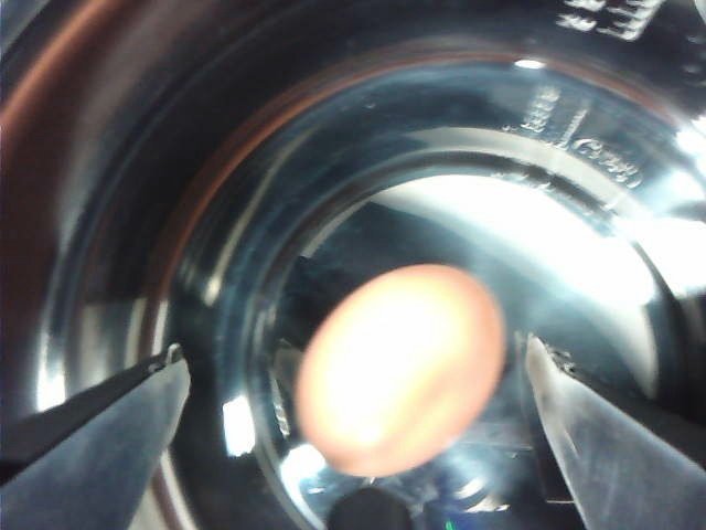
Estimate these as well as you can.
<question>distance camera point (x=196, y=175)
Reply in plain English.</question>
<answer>Looking through the camera, point (x=196, y=175) is about 146 millimetres away.</answer>
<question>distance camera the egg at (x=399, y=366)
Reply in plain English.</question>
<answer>Looking through the camera, the egg at (x=399, y=366) is about 106 millimetres away.</answer>
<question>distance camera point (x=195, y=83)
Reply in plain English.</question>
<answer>Looking through the camera, point (x=195, y=83) is about 123 millimetres away.</answer>
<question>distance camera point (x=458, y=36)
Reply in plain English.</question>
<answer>Looking through the camera, point (x=458, y=36) is about 130 millimetres away.</answer>
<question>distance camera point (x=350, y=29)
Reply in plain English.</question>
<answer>Looking through the camera, point (x=350, y=29) is about 126 millimetres away.</answer>
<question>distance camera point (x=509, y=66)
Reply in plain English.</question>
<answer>Looking through the camera, point (x=509, y=66) is about 138 millimetres away.</answer>
